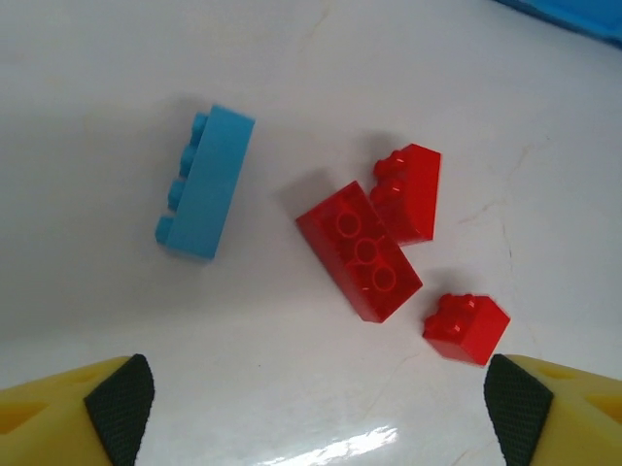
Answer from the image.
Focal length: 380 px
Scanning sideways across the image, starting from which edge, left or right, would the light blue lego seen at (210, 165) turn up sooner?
left
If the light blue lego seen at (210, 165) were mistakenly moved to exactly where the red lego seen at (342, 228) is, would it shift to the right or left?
right
